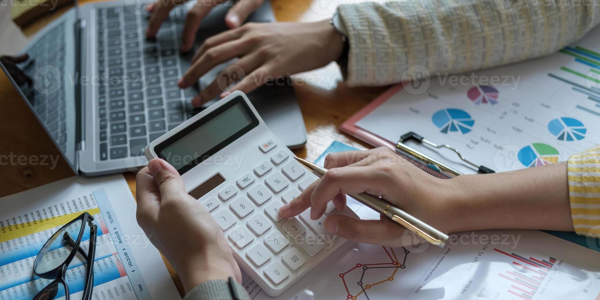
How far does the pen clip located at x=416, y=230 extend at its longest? 44 mm
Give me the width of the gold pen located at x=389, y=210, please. 10 mm
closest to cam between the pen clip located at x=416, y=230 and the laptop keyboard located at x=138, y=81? the pen clip
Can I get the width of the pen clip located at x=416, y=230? 4 mm
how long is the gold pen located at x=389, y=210 141 mm
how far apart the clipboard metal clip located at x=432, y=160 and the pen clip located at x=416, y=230 113 mm
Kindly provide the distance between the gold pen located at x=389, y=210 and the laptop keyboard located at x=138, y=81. 348 mm
